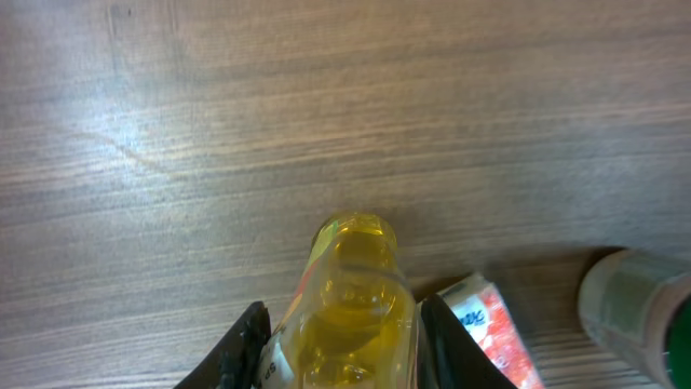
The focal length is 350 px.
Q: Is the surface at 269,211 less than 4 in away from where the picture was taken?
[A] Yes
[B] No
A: B
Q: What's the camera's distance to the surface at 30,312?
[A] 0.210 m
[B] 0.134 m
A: A
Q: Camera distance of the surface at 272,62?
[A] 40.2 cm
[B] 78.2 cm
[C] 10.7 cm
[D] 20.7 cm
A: D
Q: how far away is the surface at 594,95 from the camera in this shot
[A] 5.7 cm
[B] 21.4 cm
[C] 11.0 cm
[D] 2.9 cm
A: B
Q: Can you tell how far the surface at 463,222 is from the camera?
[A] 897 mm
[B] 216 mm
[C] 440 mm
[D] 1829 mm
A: B
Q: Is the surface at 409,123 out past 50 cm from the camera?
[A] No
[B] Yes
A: A
